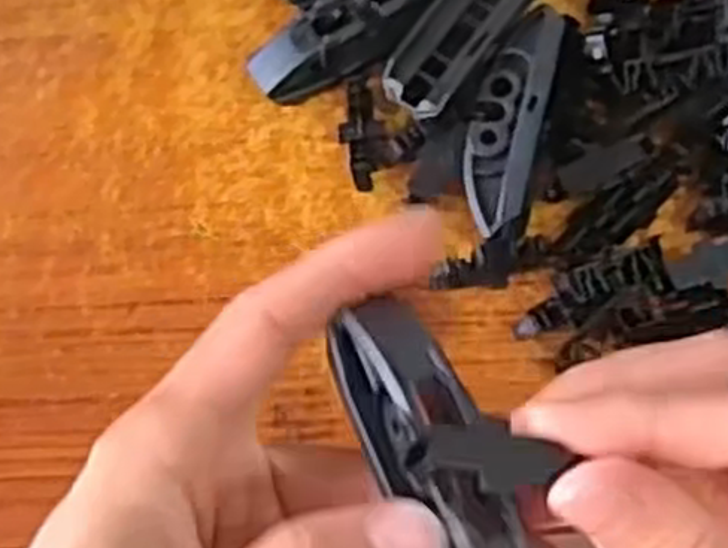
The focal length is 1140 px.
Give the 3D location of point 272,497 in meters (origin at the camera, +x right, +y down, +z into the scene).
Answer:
(-0.019, 0.047, 0.240)

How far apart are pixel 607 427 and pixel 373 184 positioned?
14.6 cm

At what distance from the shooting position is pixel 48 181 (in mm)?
334

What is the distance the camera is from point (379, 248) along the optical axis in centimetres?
23.4

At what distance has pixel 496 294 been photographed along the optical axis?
0.33m

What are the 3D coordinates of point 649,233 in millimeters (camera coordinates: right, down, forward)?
(83, -12, 336)

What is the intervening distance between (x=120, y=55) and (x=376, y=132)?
8.3 cm

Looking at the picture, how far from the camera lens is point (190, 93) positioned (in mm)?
343

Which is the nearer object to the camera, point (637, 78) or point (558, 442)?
point (558, 442)

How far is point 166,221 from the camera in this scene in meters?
0.33

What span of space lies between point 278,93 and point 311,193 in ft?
0.10

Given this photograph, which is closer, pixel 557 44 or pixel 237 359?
pixel 237 359

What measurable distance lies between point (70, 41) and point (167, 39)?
0.099 feet

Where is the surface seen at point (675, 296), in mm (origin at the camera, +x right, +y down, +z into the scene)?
(86, 6, 321)

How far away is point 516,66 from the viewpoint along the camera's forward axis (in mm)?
329

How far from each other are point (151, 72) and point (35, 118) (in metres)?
0.04

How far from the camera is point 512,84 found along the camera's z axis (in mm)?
328

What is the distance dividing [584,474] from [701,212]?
153 millimetres

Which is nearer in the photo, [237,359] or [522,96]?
[237,359]

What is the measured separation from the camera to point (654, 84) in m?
0.33

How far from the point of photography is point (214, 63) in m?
0.35
